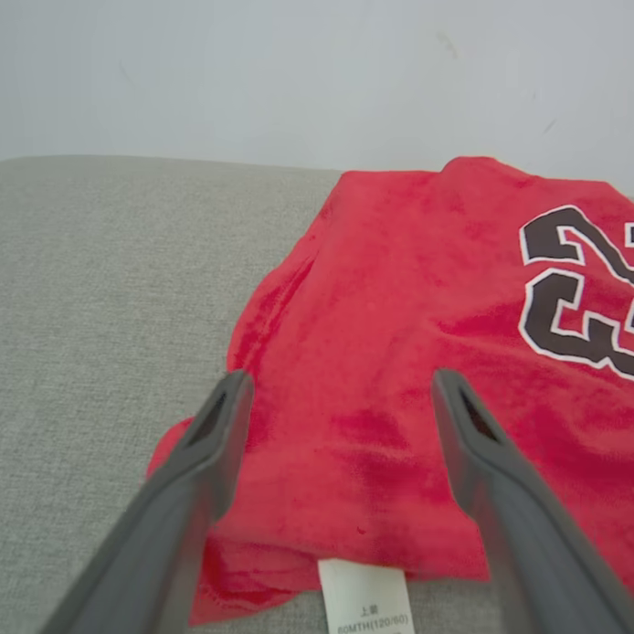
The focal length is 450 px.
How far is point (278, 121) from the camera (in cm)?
65.9
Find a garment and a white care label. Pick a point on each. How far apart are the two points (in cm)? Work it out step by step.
Garment: at (567, 365), depth ~ 19.2 cm
White care label: at (368, 607), depth ~ 13.8 cm
Gap in the image plane ~ 11.3 cm
Depth gap = 19.2 - 13.8 = 5.4 cm
Straight-line distance = sqrt(gap in the image plane**2 + depth gap**2) = sqrt(11.3**2 + 5.4**2) = 12.5 cm
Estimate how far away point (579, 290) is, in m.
0.209
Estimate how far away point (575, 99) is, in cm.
63.0
